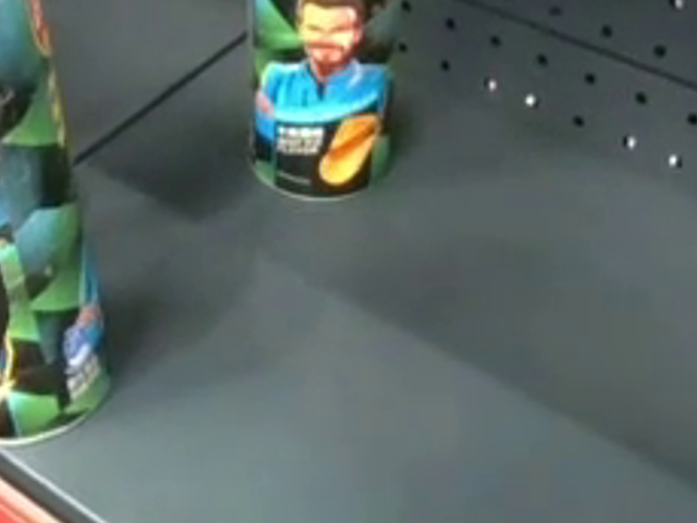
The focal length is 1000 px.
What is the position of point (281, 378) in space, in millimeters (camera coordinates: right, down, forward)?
(-25, 46, 383)

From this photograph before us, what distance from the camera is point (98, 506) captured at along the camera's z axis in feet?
1.111

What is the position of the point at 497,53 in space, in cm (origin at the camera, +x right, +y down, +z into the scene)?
(7.1, -9.8, 49.0)

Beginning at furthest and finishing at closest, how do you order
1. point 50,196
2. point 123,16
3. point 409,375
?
point 123,16
point 409,375
point 50,196

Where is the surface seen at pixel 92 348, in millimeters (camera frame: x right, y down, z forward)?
(-90, 31, 351)

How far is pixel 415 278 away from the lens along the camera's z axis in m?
0.423

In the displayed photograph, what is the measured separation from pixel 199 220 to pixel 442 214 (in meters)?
0.107

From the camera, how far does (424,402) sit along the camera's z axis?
1.239 ft

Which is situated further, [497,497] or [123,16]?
[123,16]

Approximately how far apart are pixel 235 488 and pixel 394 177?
177 millimetres

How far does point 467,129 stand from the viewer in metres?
0.495

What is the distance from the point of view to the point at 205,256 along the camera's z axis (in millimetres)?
426

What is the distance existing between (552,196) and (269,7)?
0.516 ft

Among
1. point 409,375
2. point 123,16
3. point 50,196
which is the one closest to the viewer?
point 50,196

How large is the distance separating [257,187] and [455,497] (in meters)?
0.178

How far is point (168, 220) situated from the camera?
1.446ft

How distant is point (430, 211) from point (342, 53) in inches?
3.52

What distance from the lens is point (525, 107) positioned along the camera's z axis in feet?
1.631

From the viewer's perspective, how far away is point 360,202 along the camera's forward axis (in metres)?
0.453

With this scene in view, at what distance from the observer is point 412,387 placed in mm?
382

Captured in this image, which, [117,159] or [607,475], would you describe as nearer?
[607,475]

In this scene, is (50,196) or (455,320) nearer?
(50,196)

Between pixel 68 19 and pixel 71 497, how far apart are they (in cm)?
30.3
